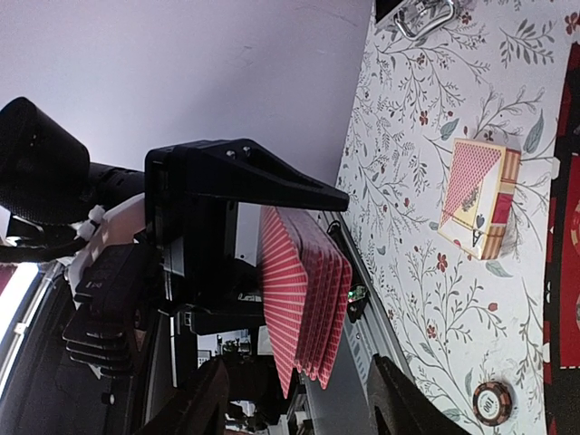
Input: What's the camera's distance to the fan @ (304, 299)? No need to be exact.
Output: 4in.
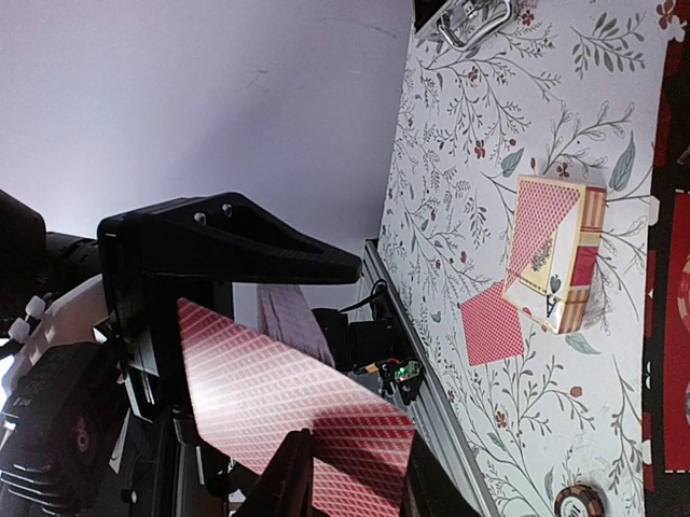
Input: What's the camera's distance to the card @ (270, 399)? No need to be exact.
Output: 4in.
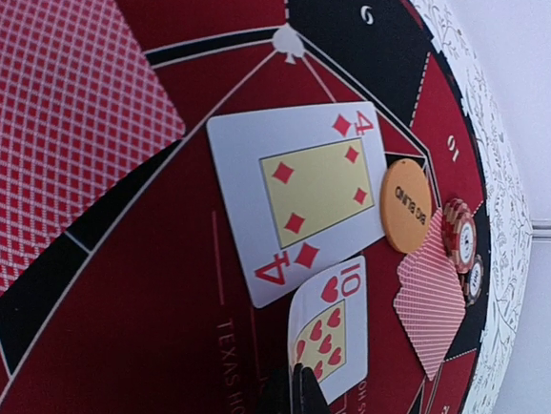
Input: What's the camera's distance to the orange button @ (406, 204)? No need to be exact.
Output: 6in.
